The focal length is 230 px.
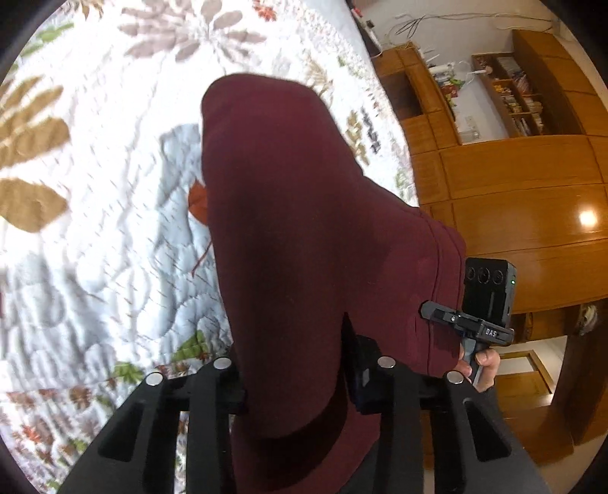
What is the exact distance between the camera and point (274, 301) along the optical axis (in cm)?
8.8

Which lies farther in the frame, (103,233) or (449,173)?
(449,173)

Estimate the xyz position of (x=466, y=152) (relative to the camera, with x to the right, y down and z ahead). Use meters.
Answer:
(1.091, -0.707, 1.162)

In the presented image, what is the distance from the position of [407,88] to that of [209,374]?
228.8cm

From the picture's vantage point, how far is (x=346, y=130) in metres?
0.306

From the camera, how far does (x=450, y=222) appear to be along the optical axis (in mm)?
1293

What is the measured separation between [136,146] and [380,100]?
61.1 cm

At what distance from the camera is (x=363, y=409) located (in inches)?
2.80

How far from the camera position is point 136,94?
3.64 inches

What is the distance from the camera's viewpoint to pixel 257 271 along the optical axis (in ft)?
0.293

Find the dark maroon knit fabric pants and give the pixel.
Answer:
[304, 236]

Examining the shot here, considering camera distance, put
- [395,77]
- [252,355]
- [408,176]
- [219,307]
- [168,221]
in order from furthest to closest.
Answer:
1. [395,77]
2. [408,176]
3. [219,307]
4. [168,221]
5. [252,355]

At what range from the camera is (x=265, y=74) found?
0.184m

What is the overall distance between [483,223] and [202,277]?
1.591m

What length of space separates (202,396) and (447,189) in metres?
1.648

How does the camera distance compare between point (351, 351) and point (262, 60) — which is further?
point (262, 60)

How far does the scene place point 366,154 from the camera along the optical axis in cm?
35.0

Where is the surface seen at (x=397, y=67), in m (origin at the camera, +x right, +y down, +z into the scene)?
(0.814, -1.661, 1.395)
